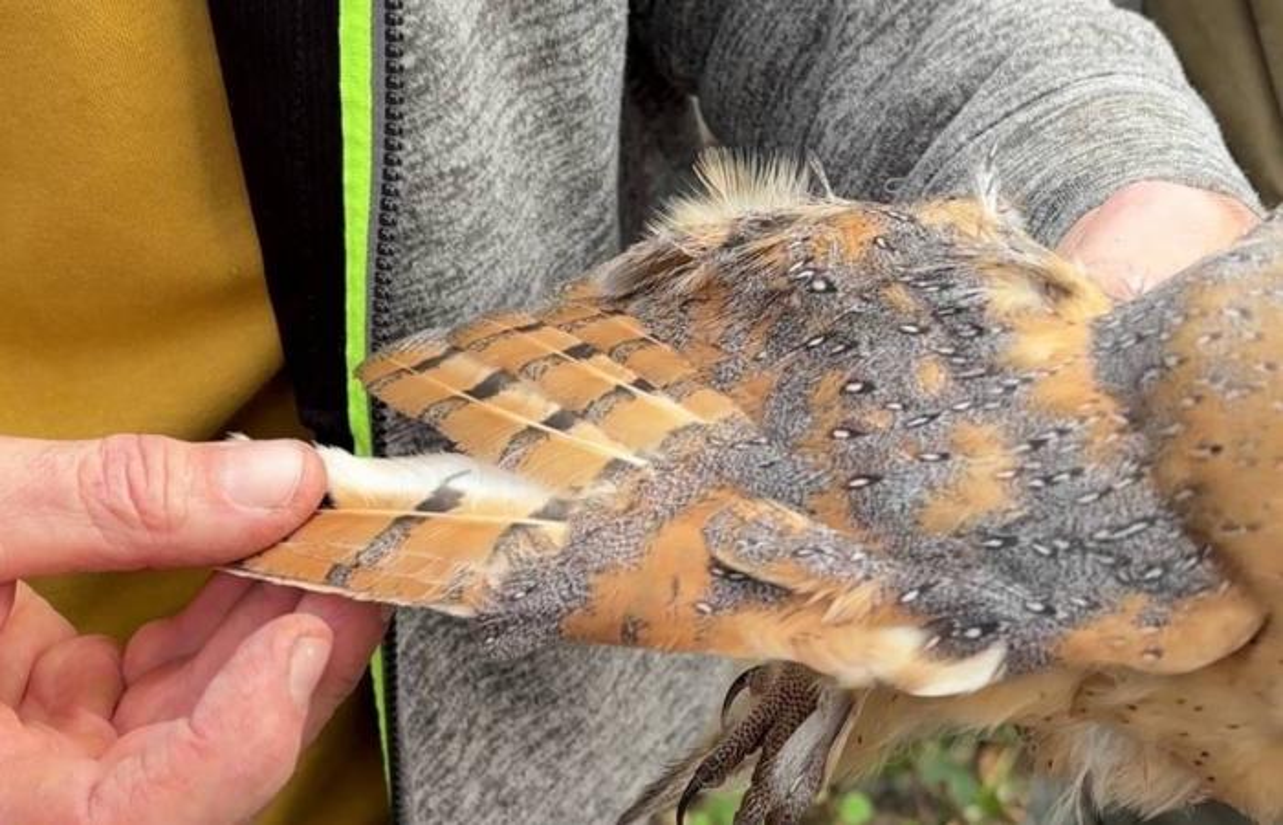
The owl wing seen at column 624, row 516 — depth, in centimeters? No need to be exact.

About 47 centimeters from the camera.

